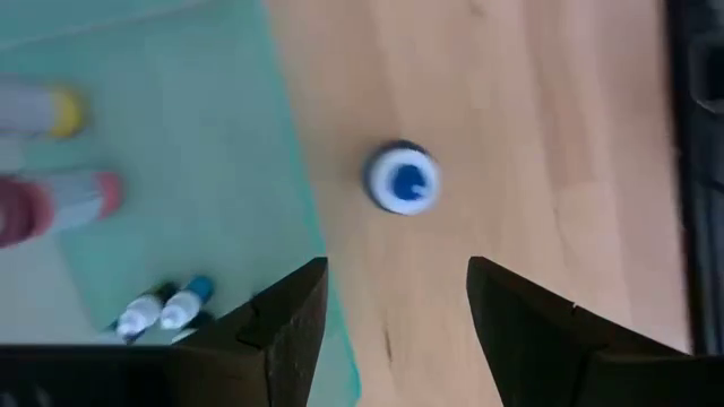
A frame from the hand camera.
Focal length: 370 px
Camera distance of the point at (455, 109)? Tell me briefly. Depth: 24.3 cm.
What's the camera depth reading for the point at (327, 362)? Answer in a sentence. Its depth is about 26.4 cm.
Give me the range from the camera to the point at (308, 117). Tell me briefly. Looks like 23.6 cm.
